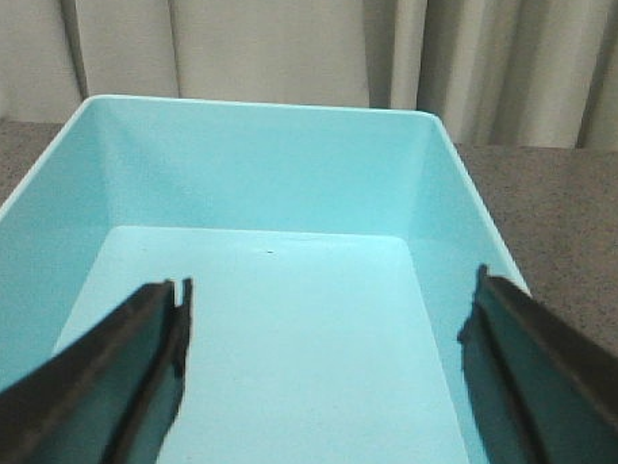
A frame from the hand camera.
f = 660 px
Q1. Please tell me the depth of the spot at pixel column 261, row 129 as seen from the camera. (Unit: centimeters)
A1. Around 45.3 centimetres

Q2. How much is the distance from the spot at pixel column 30, row 104 to the spot at pixel column 261, row 129, in centimeters?
A2. Around 30.1 centimetres

Q3. What distance is there between the spot at pixel column 610, row 268 and the spot at pixel column 215, row 336, in centimeters?
A3. Around 29.2 centimetres

Q4. How far do you reckon the spot at pixel column 173, row 319 is from the spot at pixel column 39, row 20, in centimeters?
A4. Around 55.6 centimetres

Q5. How far does the camera sit from the spot at pixel column 509, row 112, in centimeters?
A5. Around 69.6 centimetres

Q6. Of the two, the spot at pixel column 173, row 319 and the spot at pixel column 39, row 20, which is closest to the camera?
A6. The spot at pixel column 173, row 319

